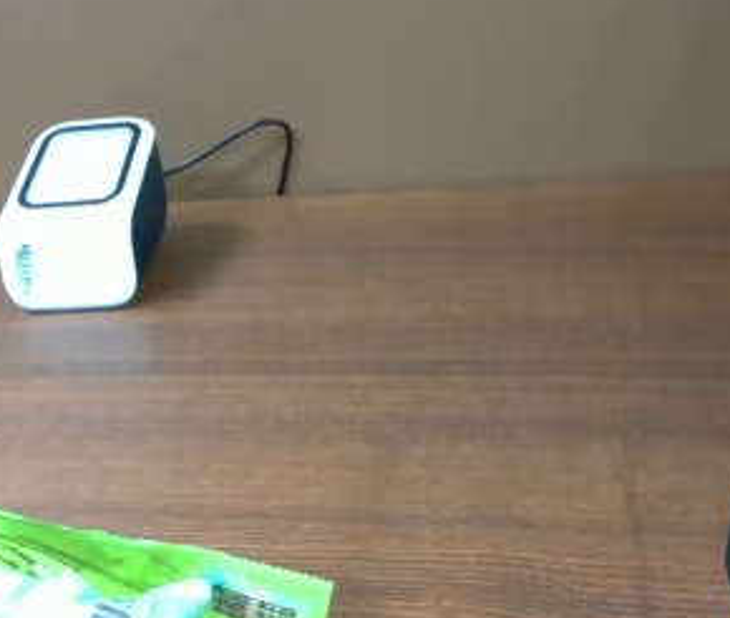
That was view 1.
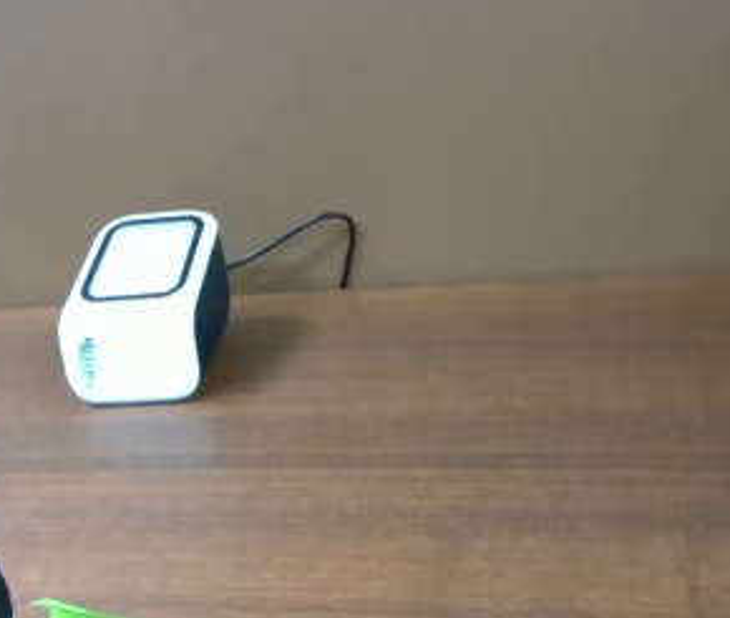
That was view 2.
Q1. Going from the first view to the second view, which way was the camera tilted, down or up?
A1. up

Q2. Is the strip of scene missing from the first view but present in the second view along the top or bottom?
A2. top

